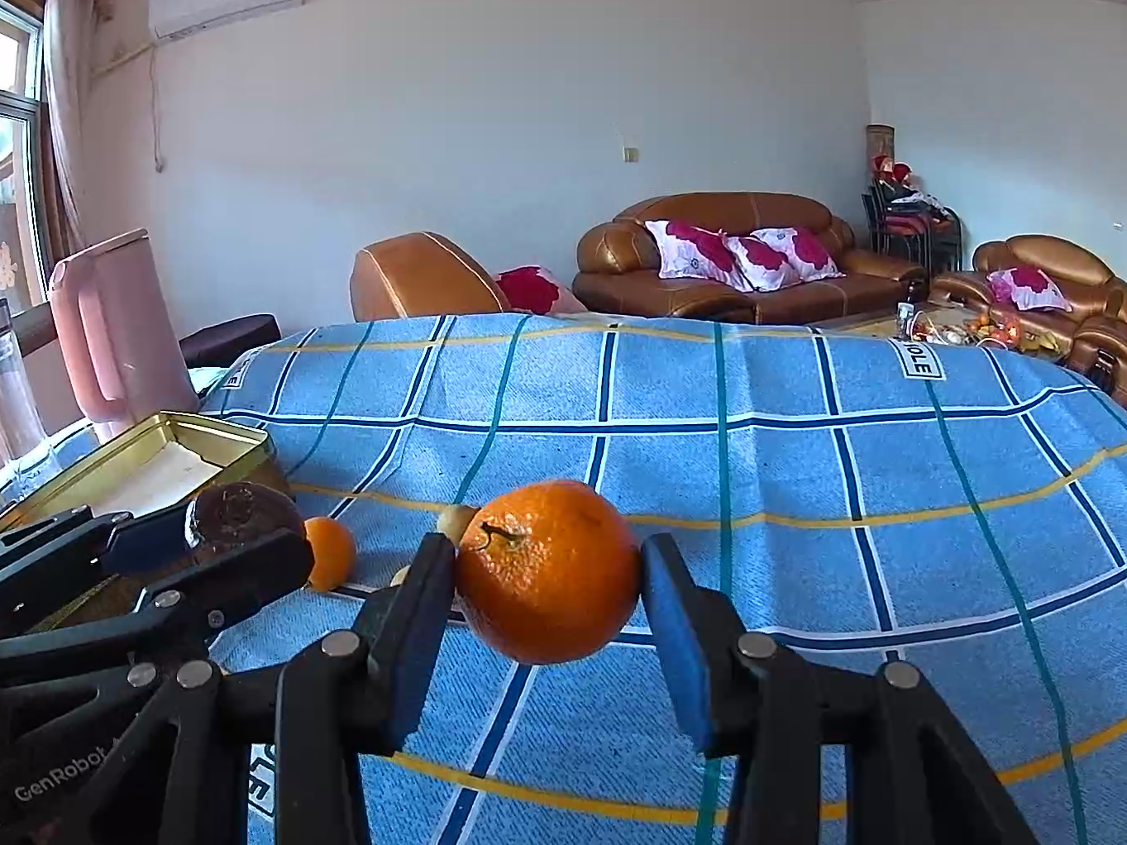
1. Pulling the pink jug toward the side edge of the photo it's farthest from: right or left?
A: left
B: right
B: right
2. If a depth map placed the orange located at column 549, row 560 at the distance where the pink jug really is, would the mapped distance for the orange located at column 549, row 560 be too low or too high?
A: too low
B: too high
B: too high
3. If a cover slid in from the right edge of the image, would the pink jug be hidden before or after the orange located at column 549, row 560?
A: after
B: before
A: after
4. Which fits the blank to make this true, closer to or farther from: 'the orange located at column 549, row 560 is ___ the camera than the pink jug'?
A: farther from
B: closer to
B: closer to
5. Scanning upward from the bottom edge of the image, which of the pink jug or the orange located at column 549, row 560 do you hit first?
A: the orange
B: the pink jug
A: the orange
